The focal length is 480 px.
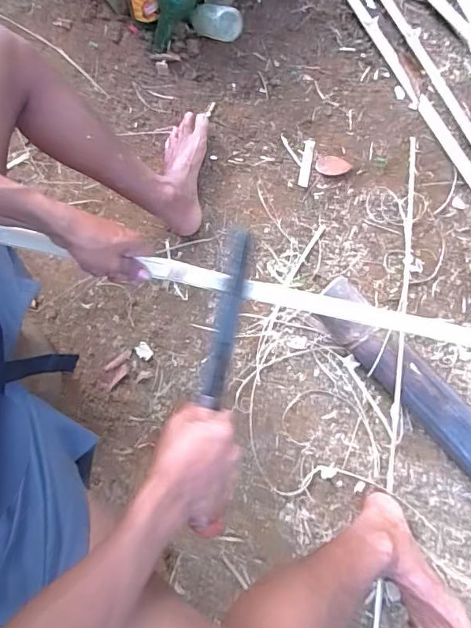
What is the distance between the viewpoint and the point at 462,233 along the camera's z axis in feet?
3.086

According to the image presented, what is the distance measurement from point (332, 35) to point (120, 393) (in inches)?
33.91

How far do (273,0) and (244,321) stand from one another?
699 mm

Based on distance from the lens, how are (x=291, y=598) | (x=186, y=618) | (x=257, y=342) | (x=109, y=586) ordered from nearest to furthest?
1. (x=109, y=586)
2. (x=186, y=618)
3. (x=291, y=598)
4. (x=257, y=342)

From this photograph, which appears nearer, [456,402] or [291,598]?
[291,598]

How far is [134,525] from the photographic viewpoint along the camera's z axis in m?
0.462

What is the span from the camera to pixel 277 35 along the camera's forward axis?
3.103 ft

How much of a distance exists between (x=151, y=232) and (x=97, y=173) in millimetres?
201

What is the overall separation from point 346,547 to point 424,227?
0.565 meters

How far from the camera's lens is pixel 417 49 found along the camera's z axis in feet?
3.205

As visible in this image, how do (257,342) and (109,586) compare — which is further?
(257,342)

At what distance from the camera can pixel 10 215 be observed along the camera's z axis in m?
0.464

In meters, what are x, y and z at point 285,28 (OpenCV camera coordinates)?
(0.110, -0.623, 0.951)

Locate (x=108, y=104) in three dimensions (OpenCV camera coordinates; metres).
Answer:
(-0.268, -0.442, 0.922)

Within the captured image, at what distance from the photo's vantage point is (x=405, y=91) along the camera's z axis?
0.956 metres

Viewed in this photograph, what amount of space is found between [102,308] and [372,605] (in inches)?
25.95

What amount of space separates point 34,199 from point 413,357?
0.627m

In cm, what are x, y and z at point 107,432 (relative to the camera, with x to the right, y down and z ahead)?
(-22.3, 19.4, 85.5)

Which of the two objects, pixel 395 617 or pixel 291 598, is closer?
pixel 291 598

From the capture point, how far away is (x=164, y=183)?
805 mm

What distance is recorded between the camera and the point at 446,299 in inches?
36.30

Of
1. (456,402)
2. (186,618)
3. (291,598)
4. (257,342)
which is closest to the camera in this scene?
(186,618)

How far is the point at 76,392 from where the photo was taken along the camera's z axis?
851 mm
